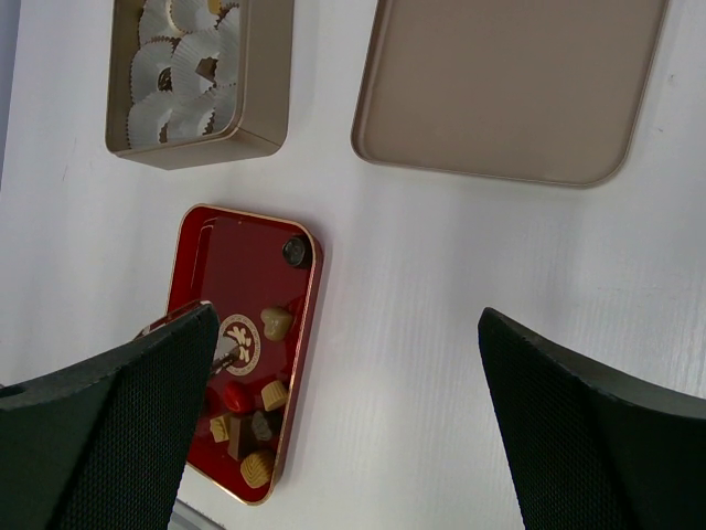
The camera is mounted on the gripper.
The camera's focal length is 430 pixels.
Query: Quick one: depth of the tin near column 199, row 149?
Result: 0.375 m.
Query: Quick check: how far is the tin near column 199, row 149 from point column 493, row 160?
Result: 0.246 m.
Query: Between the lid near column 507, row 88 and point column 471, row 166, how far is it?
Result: 0.055 m.
